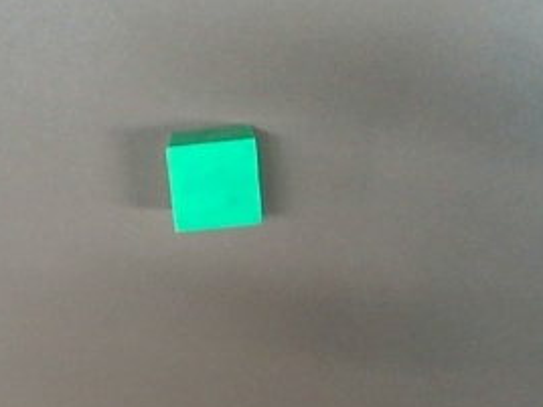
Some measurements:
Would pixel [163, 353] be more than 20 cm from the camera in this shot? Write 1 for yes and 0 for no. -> 1
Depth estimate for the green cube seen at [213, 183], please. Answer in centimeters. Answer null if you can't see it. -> 31.1 cm
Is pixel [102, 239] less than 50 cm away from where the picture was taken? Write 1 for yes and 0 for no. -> 1
